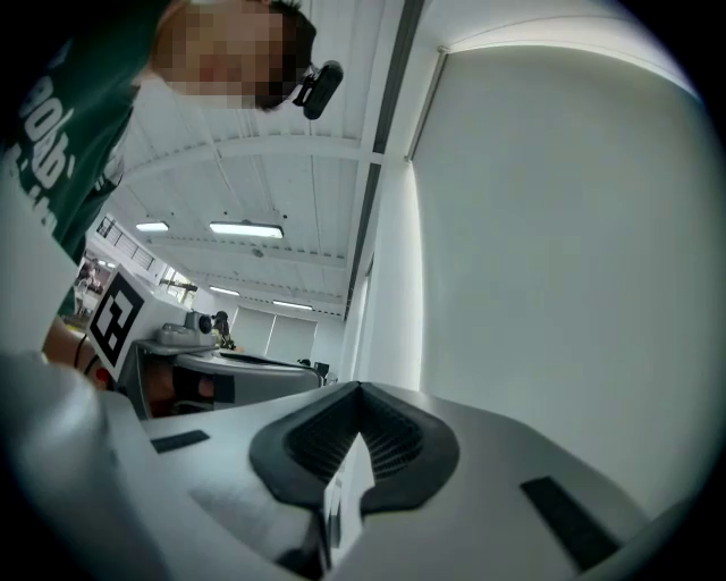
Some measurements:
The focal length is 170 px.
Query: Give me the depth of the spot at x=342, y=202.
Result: 1.81 m
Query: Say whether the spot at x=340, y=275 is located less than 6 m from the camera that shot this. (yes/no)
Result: yes
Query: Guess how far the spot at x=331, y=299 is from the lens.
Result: 4.42 m
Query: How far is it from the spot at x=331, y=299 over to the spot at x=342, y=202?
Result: 2.92 m
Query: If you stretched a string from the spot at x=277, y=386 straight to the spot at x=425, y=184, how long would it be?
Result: 0.91 m
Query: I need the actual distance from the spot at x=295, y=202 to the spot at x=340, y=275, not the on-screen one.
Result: 1.70 m
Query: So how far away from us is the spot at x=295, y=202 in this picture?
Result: 1.85 m
